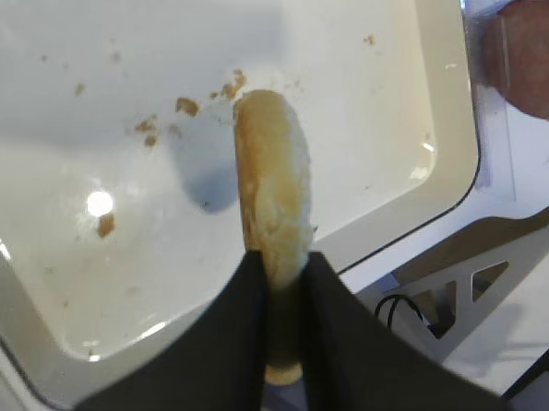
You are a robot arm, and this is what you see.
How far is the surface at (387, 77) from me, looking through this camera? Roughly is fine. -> 247 millimetres
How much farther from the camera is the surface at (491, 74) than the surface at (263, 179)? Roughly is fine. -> 151 millimetres
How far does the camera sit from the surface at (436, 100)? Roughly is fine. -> 259 millimetres
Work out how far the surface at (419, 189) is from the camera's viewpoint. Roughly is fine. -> 276 millimetres
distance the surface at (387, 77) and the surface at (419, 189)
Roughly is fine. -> 72 millimetres
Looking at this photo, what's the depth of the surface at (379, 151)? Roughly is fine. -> 260 millimetres
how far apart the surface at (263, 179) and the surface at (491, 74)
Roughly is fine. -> 209 millimetres
